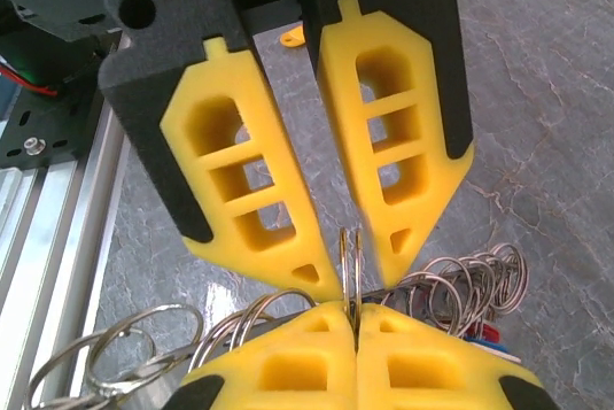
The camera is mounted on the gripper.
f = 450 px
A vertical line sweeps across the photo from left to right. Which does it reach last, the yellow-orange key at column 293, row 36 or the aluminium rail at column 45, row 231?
the yellow-orange key

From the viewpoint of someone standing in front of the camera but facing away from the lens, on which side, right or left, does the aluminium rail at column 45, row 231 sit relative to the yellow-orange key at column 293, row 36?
left

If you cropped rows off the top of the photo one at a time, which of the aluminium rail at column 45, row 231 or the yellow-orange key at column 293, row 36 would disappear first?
the yellow-orange key

